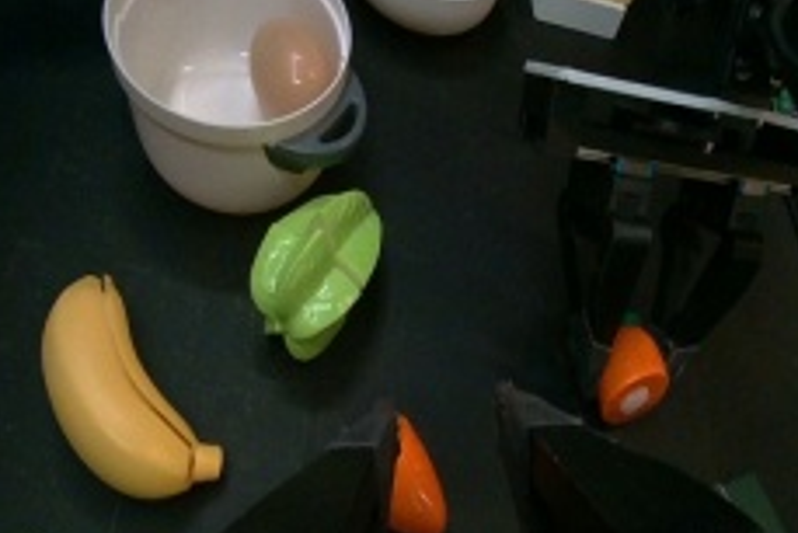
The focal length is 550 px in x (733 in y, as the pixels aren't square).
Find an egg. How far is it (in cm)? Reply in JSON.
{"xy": [290, 67], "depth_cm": 28.4}
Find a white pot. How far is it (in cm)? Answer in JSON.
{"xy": [182, 12], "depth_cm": 28.5}
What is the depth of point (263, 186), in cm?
26.9
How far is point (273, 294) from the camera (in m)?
0.24
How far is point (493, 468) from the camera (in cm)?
26.1
